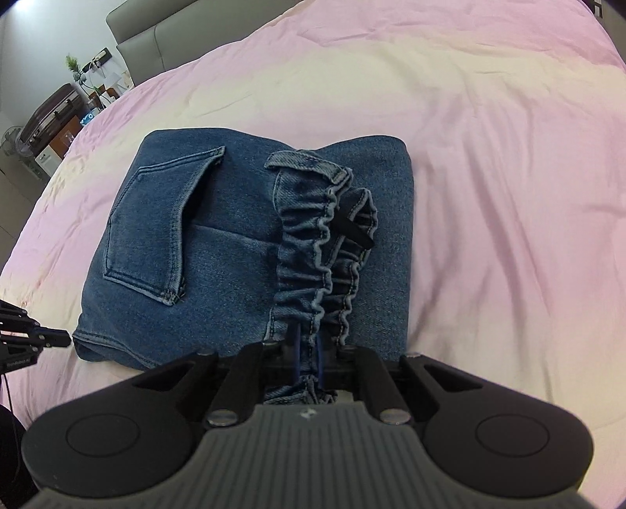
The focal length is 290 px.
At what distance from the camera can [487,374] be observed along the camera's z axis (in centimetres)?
15.4

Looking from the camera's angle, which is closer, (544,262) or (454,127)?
(544,262)

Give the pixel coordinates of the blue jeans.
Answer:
(235, 251)

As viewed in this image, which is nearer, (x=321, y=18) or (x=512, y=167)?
(x=512, y=167)

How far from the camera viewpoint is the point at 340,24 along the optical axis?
18.55 inches

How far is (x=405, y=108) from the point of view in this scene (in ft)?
1.020

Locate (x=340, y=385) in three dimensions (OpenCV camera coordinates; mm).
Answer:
(9, 39, 93)

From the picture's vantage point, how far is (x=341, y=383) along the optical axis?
92 mm

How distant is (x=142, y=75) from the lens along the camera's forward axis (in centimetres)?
103.4

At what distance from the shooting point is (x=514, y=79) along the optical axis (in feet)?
0.911

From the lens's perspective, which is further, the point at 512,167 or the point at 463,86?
the point at 463,86

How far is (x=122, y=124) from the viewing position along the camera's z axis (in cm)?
67.2

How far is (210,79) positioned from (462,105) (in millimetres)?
561

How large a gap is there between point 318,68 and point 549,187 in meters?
0.403

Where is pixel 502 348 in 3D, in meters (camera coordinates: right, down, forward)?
(0.119, 0.052, 0.157)

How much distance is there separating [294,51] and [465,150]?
45.3 cm

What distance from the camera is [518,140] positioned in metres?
0.236

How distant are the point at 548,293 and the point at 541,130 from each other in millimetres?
195
